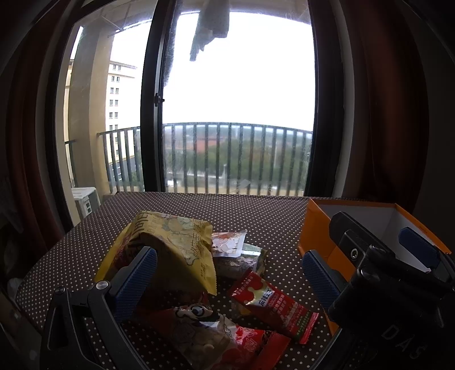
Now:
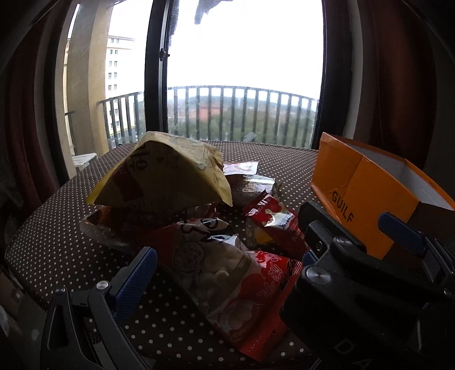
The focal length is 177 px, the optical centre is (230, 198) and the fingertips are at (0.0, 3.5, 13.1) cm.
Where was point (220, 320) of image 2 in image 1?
out of view
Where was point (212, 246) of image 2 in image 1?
[200, 329]
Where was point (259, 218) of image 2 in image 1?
[241, 297]
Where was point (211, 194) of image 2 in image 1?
[198, 285]
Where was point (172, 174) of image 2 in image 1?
[166, 266]
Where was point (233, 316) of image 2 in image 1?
out of view
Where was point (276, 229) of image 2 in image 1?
[255, 306]
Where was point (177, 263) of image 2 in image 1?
[175, 337]
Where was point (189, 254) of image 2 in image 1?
[184, 331]
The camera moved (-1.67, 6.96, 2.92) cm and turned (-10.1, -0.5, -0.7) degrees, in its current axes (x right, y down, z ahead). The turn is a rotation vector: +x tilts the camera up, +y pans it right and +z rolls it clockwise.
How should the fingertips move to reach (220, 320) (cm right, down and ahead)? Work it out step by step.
In image 1: out of view, so can't triangulate
Estimated depth ≈ 11.4 cm
Right of the camera ≈ -0.8 cm
Down from the camera ≈ 9.5 cm
From the fingertips = (right, down, depth) − fingertips = (-0.8, 9.5, 11.4) − (0.0, 3.5, 13.1) = (-0.8, 6.0, -1.7) cm
Between the fingers? no
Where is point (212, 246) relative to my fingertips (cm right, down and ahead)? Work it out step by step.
In image 1: (200, 329)
Lens distortion: too large to triangulate
Estimated depth ≈ 13.7 cm
Right of the camera ≈ -1.4 cm
Down from the camera ≈ 3.9 cm
From the fingertips = (right, down, depth) − fingertips = (-1.4, 3.9, 13.7) − (0.0, 3.5, 13.1) = (-1.4, 0.4, 0.6) cm
Between the fingers? maybe
